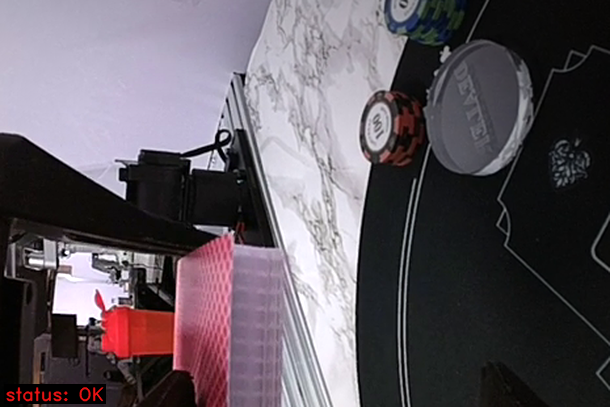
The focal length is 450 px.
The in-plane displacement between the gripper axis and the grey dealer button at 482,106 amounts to 6.3 centimetres right and 2.8 centimetres up.
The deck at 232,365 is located 2.5 centimetres from the end effector's fingertips.
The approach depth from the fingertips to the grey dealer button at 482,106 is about 11.6 centimetres.
